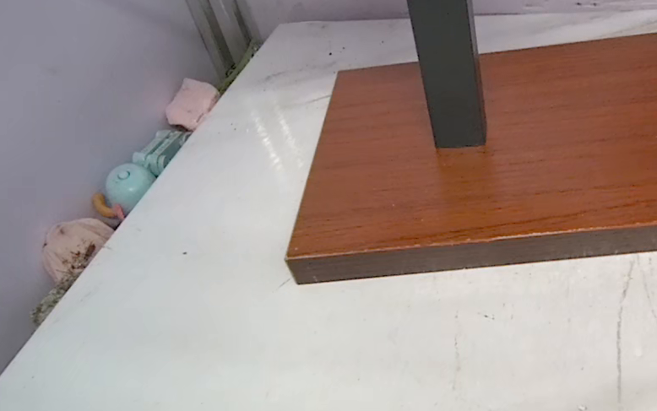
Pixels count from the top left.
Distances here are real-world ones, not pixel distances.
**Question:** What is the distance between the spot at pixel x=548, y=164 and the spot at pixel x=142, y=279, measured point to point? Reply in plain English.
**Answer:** The distance is about 19.8 cm.

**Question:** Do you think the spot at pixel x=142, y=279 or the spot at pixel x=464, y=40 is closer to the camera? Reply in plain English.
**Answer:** The spot at pixel x=464, y=40, it seems.

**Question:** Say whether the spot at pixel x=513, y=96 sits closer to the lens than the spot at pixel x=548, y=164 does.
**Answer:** no

